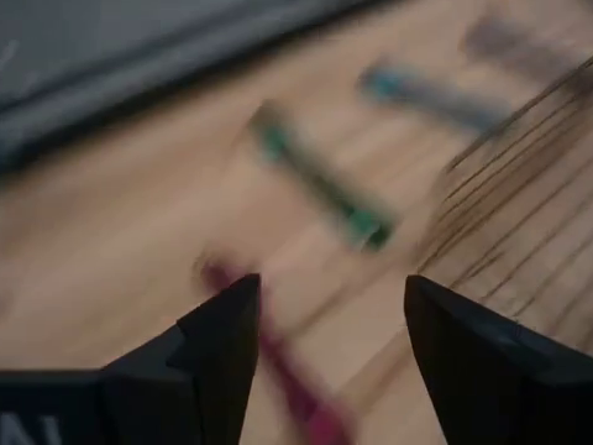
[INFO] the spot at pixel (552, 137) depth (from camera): 40.5 cm.
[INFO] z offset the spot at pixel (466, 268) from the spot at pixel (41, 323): 4.9 cm.
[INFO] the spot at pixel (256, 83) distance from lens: 39.8 cm.
